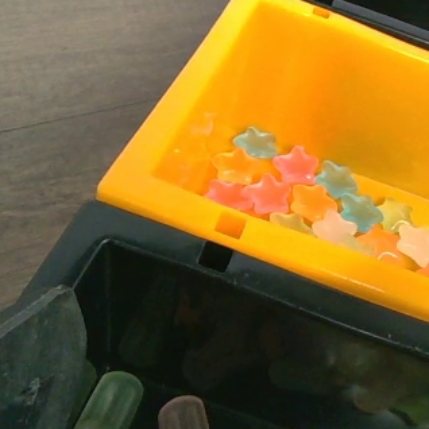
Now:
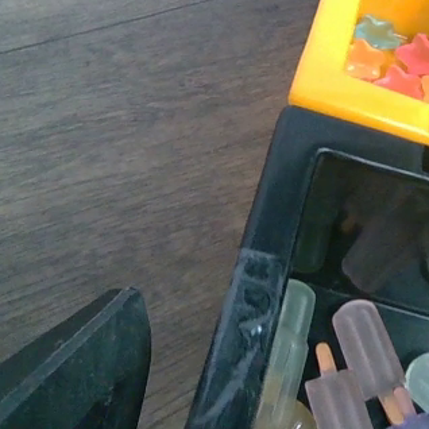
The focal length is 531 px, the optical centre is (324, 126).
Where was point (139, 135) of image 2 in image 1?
out of view
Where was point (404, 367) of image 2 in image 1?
out of view
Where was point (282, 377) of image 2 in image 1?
out of view
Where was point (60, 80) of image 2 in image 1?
out of view
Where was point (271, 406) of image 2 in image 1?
out of view
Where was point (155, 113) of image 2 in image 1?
[8, 222]
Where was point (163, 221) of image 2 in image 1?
out of view
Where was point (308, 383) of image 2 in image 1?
out of view
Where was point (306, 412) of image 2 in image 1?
out of view
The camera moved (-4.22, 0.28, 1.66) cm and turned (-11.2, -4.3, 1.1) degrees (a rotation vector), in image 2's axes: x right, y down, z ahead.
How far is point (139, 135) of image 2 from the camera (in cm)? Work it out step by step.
Same point in image 1: out of view, so can't triangulate
Depth ≈ 18.9 cm
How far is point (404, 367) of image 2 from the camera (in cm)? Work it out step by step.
Same point in image 1: out of view, so can't triangulate
Depth ≈ 16.1 cm
